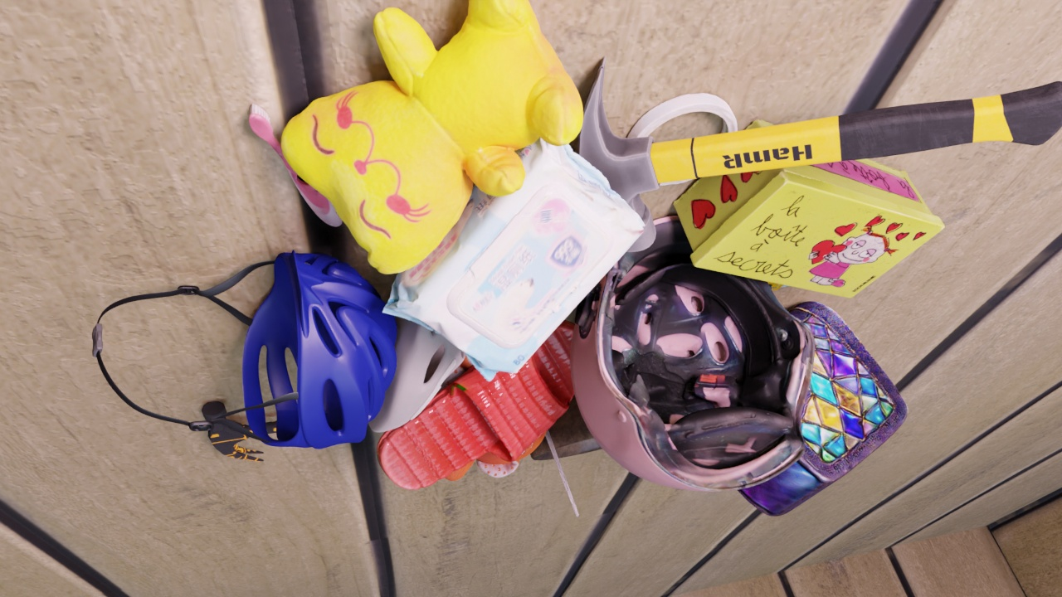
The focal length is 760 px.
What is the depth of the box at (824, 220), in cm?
70.1
